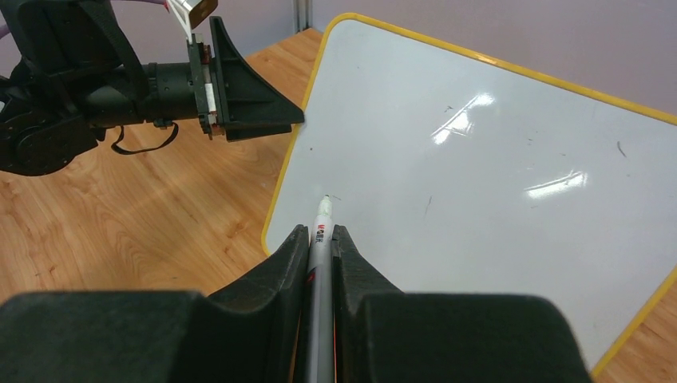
* **the surface at [358, 21] → the surface at [472, 229] length:** 21.8cm
* **camera-to-surface at [506, 216] distance:** 29.9cm
* **closer to viewer the surface at [358, 21] vs the surface at [242, 212]:** the surface at [358, 21]
* **depth of the surface at [472, 229]:** 31.4cm
* **the surface at [223, 46] camera range:** 31.0cm
* **camera-to-surface at [527, 324] distance:** 3.3cm
* **the surface at [433, 342] observed depth:** 3.3cm
